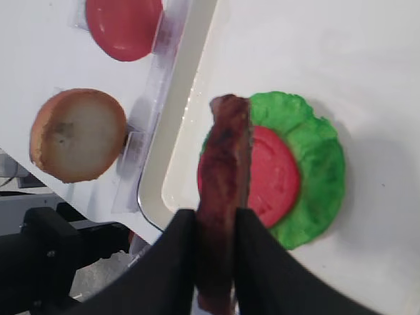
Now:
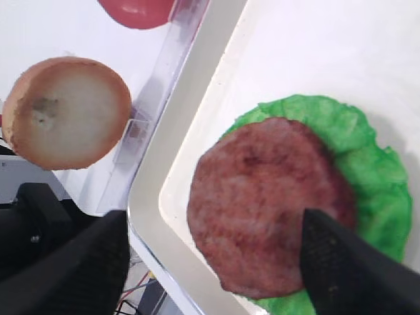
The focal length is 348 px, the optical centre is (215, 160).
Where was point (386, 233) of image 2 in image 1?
[330, 173]
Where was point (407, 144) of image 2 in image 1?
[335, 115]
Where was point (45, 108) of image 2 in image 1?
[63, 131]
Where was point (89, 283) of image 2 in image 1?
on the gripper
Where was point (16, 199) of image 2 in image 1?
[24, 224]
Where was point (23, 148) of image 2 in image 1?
[49, 165]
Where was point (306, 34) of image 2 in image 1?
[257, 50]
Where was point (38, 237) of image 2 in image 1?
[53, 251]
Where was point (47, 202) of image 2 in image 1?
[55, 221]
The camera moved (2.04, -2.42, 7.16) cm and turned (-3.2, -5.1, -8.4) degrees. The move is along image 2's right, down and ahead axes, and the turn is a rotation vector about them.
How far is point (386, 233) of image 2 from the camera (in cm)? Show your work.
In image 1: (330, 173)
Lens distortion: small
With the camera's turn undone = (330, 173) rotated by (3.2, 5.1, 8.4) degrees = (363, 173)
Parallax in y = 173 - 233 = -60 px
Pixels from centre = 173 - 160 = 13 px
Depth = (focal length × move down - pixels from centre × move ahead) / parallax = (348 × (-2.42) - 13 × 7.16) / (-60) = (-842.16 - 93.08) / (-60) = -935.24 / (-60) = 15.6 cm
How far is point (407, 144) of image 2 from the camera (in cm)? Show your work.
In image 1: (335, 115)
Lens distortion: small
With the camera's turn undone = (335, 115) rotated by (3.2, 5.1, 8.4) degrees = (379, 114)
Parallax in y = 114 - 144 = -30 px
Pixels from centre = 114 - 160 = -46 px
Depth = (focal length × move down - pixels from centre × move ahead) / parallax = (348 × (-2.42) - (-46) × 7.16) / (-30) = (-842.16 - (-329.36)) / (-30) = -512.8 / (-30) = 17.1 cm
